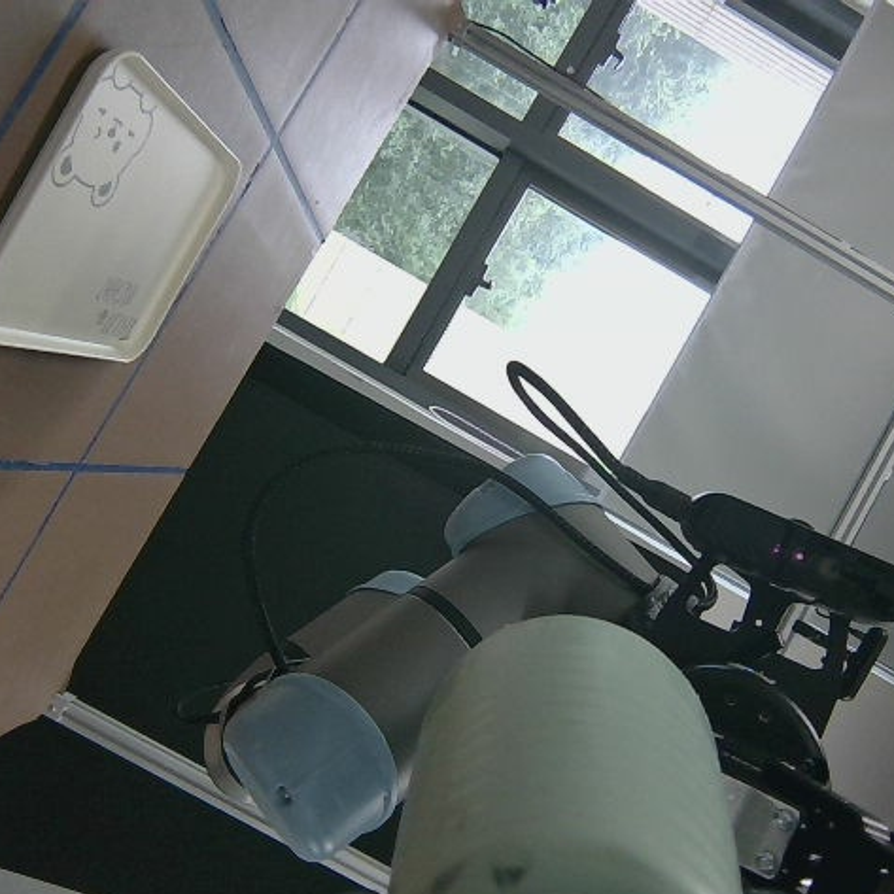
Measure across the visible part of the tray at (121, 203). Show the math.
Actual size ≈ 22.3 cm
Edges: (38, 348), (179, 98)
Size in pixels = √((179 - 38)² + (348 - 98)²) = 287 px
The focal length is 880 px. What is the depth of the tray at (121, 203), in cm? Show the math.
Distance from the camera = focal length × actual size / size in pixels = 880 × 22.3 / 287 = 68.4 cm
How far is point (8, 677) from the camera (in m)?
1.041
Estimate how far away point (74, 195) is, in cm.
62.3
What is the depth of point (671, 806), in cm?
13.8
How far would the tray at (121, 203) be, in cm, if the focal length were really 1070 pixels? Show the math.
Distance from the camera = focal length × actual size / size in pixels = 1070 × 22.3 / 287 = 83.1 cm
